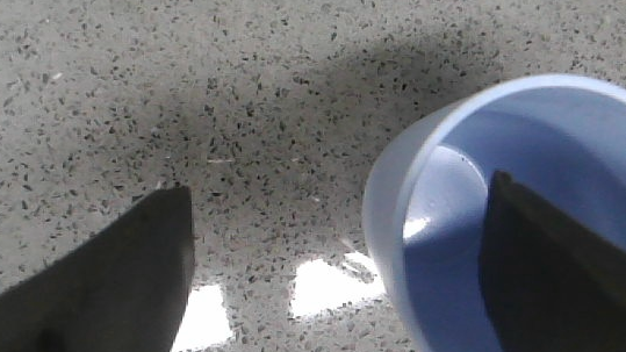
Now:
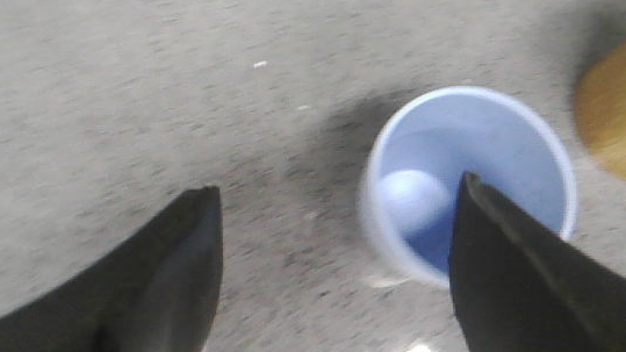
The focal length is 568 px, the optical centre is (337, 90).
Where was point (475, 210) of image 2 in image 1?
on the gripper
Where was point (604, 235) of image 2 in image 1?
out of view
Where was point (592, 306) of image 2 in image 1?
on the gripper
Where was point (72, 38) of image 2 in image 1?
out of view
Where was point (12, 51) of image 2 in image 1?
out of view
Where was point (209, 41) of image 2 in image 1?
out of view
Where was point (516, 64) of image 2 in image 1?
out of view
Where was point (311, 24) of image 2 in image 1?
out of view
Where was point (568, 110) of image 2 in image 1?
out of view
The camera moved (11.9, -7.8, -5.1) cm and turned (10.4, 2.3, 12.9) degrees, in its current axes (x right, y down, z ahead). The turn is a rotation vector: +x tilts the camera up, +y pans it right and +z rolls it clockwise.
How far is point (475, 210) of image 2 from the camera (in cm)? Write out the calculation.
Match in image 1: it moves with the camera, so can't triangulate
Depth by eye ≈ 10.5 cm
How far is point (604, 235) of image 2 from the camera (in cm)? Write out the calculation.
Match in image 1: out of view, so can't triangulate
Depth by eye ≈ 32.1 cm
